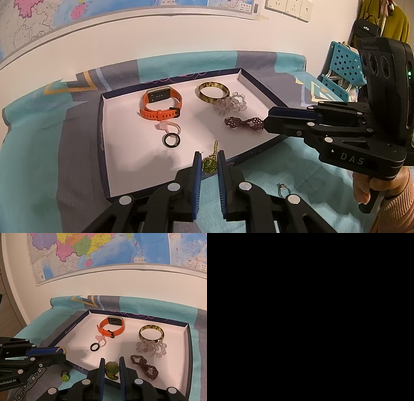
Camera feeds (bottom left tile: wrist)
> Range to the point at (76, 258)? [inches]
approx. 15.4 inches
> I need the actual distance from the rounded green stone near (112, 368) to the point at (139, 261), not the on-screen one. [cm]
approx. 29.8 centimetres
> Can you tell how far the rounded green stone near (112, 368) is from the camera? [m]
approx. 0.110 metres
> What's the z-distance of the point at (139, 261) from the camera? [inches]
approx. 11.2 inches
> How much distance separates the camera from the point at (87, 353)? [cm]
approx. 23.5 centimetres
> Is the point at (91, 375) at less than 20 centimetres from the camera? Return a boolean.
true
